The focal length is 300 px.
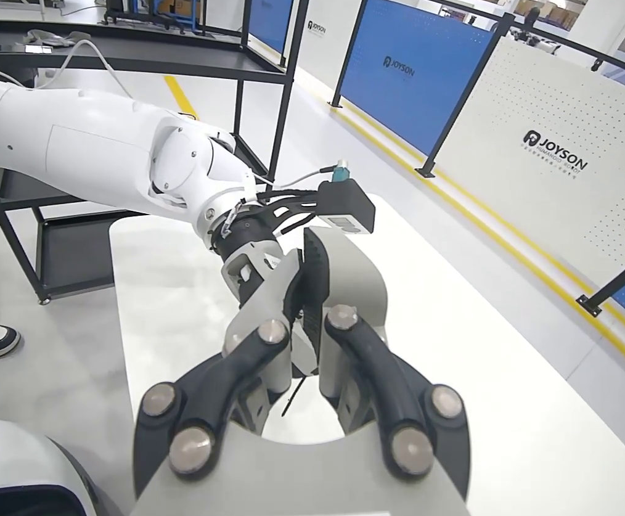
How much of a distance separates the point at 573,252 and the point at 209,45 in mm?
1818

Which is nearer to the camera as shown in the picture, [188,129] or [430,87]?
[188,129]

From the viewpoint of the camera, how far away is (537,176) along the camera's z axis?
1.447 metres

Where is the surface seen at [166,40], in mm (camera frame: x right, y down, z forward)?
(-407, -594, 755)

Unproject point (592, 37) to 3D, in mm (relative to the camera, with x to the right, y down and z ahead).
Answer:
(4236, -3280, 3832)

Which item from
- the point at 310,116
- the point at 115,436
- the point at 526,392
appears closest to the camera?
the point at 526,392

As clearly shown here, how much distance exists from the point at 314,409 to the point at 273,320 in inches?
12.12

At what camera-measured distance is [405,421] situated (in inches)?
2.57

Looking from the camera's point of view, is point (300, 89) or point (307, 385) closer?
point (307, 385)

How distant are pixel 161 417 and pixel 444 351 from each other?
46.2 cm

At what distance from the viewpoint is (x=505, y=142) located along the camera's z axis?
151.7 cm

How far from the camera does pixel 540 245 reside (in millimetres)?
1542

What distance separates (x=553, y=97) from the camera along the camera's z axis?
1.294 meters

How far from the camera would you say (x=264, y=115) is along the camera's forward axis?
6.530 feet

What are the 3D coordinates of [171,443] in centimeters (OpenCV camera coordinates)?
(-3.0, 3.9, 6.6)

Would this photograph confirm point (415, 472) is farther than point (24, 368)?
No

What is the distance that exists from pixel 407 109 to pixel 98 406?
82.36 inches

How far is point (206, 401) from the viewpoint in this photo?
0.225 ft

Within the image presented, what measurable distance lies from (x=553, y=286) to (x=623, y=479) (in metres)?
1.402

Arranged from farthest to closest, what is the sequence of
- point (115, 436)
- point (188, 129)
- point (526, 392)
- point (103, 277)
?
point (103, 277) > point (115, 436) > point (526, 392) > point (188, 129)

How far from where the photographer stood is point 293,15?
89.93 inches

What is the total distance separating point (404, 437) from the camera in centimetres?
6.2

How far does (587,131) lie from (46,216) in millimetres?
2229
